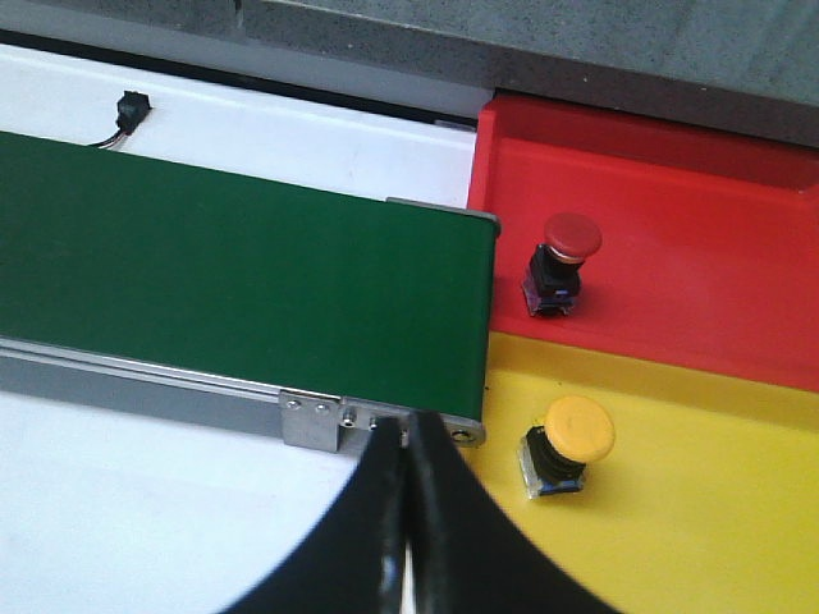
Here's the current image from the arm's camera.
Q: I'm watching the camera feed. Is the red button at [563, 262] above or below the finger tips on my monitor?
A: above
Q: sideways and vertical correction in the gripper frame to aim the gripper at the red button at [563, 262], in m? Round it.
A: right by 0.10m / down by 0.06m
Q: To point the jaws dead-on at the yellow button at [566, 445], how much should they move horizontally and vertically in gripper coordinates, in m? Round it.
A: right by 0.08m / down by 0.12m
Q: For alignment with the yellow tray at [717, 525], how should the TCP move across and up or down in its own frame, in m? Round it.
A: right by 0.18m / down by 0.20m
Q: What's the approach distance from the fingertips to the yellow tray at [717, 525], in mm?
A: ~215mm
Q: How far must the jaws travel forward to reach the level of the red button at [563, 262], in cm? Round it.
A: ~30cm
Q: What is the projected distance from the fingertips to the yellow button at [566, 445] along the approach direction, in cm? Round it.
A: ~18cm
